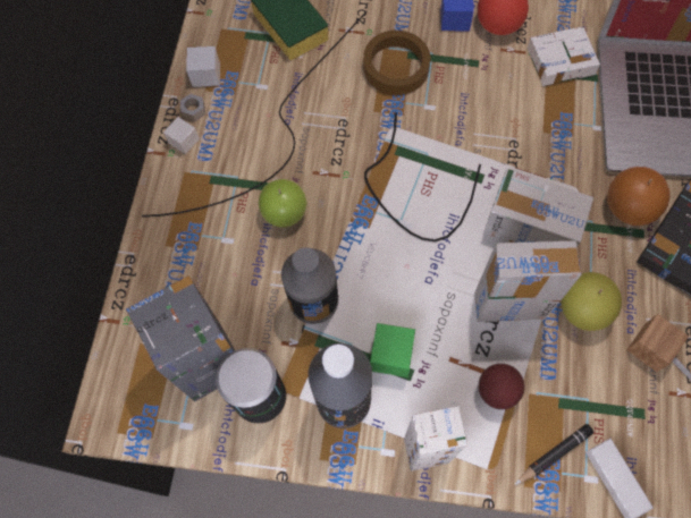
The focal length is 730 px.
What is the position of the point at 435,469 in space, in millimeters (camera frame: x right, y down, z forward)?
(109, 257, 882)

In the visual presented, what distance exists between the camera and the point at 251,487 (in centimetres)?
177.1

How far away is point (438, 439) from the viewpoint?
72.1 cm

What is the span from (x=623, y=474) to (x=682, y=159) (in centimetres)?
45.8

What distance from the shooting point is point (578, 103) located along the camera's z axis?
42.06 inches

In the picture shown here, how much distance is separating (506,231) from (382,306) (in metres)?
0.193

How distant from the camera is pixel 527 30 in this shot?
1.119 m

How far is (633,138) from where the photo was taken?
1031 millimetres

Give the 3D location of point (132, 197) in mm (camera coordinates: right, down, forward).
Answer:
(-371, -107, 1296)

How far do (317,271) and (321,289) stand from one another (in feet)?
0.084

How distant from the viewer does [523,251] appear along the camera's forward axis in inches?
31.39

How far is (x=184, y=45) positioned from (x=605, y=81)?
63.5cm

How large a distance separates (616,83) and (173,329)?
73.5 centimetres

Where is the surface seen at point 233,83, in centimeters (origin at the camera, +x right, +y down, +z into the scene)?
(-16.6, -26.1, 109.4)

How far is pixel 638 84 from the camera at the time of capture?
1.063 meters

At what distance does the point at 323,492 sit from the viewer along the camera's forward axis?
1.762 metres

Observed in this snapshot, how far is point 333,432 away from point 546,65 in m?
0.611

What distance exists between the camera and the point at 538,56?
106.9 cm
